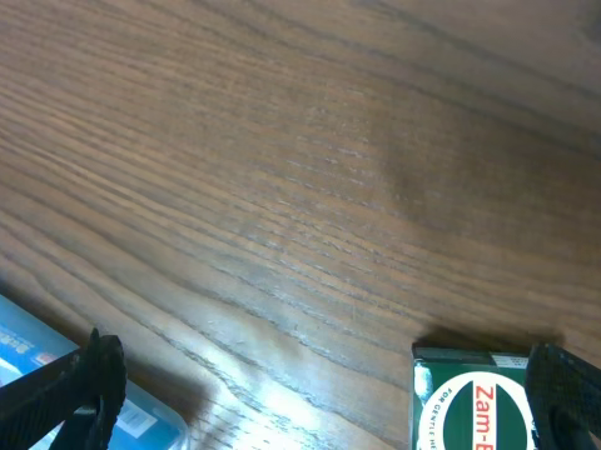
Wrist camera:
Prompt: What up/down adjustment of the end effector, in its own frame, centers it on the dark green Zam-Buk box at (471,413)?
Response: Move the gripper 8.1 cm down.

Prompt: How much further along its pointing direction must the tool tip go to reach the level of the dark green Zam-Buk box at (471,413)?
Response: Looks like 5.7 cm.

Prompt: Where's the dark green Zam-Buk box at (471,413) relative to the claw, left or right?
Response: Right for the dark green Zam-Buk box at (471,413).

